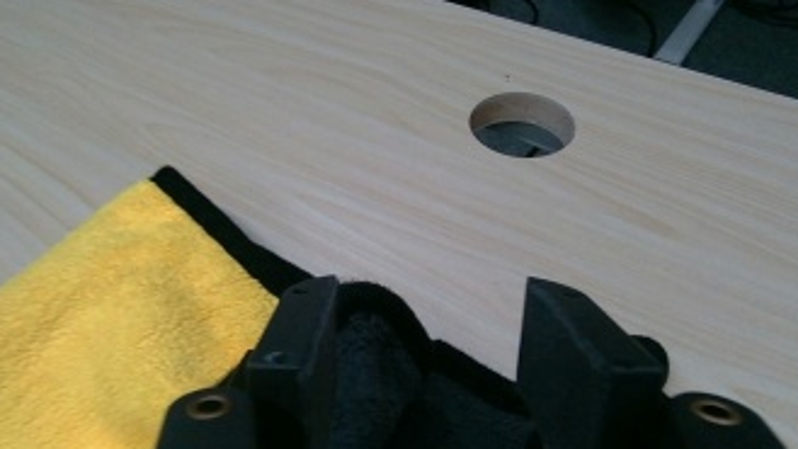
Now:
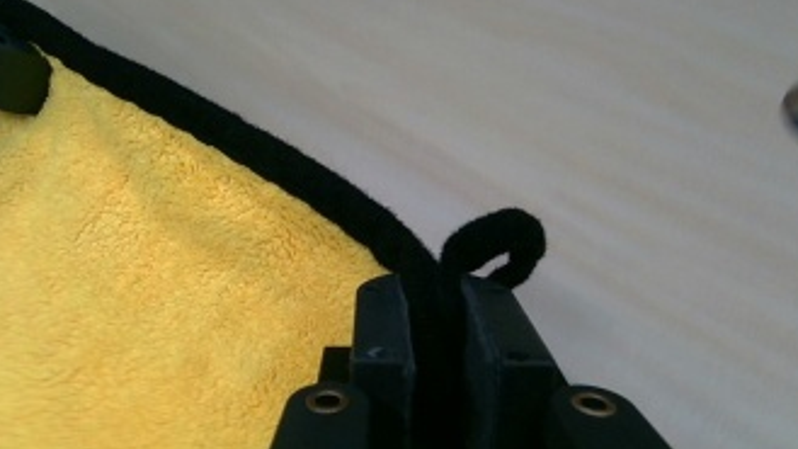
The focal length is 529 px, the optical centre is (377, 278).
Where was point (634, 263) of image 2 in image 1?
[345, 237]
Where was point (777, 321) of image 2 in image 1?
[435, 266]
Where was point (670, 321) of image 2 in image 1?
[363, 274]
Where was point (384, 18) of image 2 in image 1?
[186, 66]
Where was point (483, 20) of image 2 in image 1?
[265, 64]
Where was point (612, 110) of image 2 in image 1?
[350, 128]
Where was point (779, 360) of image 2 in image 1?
[431, 291]
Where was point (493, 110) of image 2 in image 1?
[262, 134]
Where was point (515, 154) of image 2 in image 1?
[273, 166]
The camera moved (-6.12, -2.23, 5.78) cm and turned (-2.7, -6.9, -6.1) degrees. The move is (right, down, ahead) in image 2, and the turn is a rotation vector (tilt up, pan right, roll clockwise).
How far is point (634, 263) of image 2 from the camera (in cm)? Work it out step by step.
Match in image 1: (345, 237)
Lens distortion: small
With the camera's turn undone = (345, 237) rotated by (2.7, 6.9, 6.1) degrees = (415, 212)
Disparity in x = 415 − 634 = -219 px
Pixels from centre = 415 − 377 = 38 px
Depth = (focal length × move right − pixels from centre × move ahead) / disparity = (529 × (-6.12) − 38 × 5.78) / (-219) = (-3237.48 − 219.64) / (-219) = -3457.12 / (-219) = 15.8 cm
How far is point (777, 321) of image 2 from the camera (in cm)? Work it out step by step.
Match in image 1: (435, 266)
Lens distortion: small
With the camera's turn undone = (435, 266) rotated by (2.7, 6.9, 6.1) degrees = (503, 250)
Disparity in x = 503 − 777 = -274 px
Pixels from centre = 503 − 377 = 126 px
Depth = (focal length × move right − pixels from centre × move ahead) / disparity = (529 × (-6.12) − 126 × 5.78) / (-274) = (-3237.48 − 728.28) / (-274) = -3965.76 / (-274) = 14.5 cm
